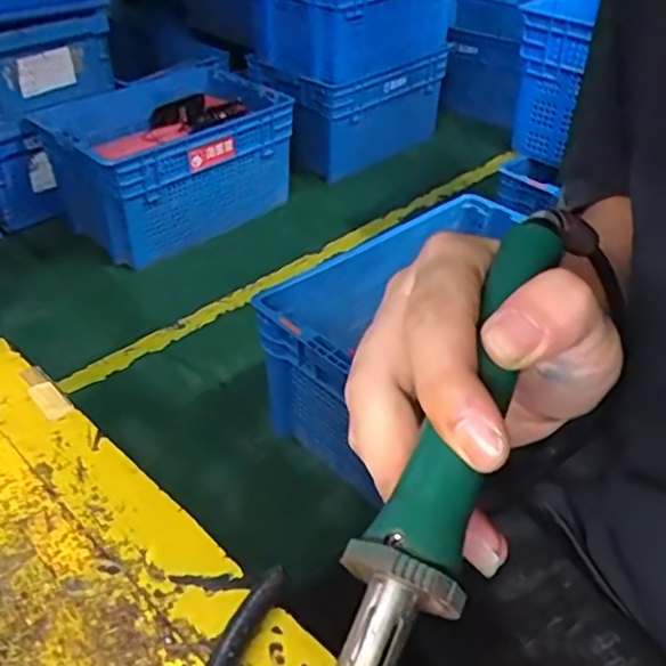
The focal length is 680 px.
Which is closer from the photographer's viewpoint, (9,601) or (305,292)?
(9,601)

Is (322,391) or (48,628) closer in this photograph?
(48,628)

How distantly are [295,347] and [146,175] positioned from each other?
0.69m

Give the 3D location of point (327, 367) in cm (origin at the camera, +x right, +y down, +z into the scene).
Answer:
(-0.8, 5.3, 104.6)

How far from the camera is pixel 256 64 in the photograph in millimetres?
2057

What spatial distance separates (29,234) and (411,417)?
6.099ft

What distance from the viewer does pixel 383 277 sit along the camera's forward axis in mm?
1319

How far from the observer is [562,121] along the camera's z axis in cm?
146.2

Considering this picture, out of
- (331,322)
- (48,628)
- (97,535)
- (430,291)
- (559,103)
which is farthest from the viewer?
(559,103)

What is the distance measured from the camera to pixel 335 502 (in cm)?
117.2

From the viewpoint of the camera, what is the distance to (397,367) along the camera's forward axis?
222 millimetres

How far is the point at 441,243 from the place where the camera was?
9.26 inches

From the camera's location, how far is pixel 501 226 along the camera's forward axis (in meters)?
1.36

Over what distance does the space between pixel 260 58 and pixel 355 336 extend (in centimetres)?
113.7

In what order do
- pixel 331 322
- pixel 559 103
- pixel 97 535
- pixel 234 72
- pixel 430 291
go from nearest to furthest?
pixel 430 291, pixel 97 535, pixel 331 322, pixel 559 103, pixel 234 72

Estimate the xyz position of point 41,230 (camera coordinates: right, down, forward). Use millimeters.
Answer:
(-778, -272, 1821)

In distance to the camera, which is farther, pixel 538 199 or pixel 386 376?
pixel 538 199

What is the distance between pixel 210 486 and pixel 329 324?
0.35 m

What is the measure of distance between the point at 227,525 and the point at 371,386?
1.01m

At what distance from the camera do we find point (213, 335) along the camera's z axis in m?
1.53

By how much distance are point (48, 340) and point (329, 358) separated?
784 mm

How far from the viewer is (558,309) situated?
199 mm

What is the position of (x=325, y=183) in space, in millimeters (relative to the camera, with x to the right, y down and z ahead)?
(-22, -454, 2068)
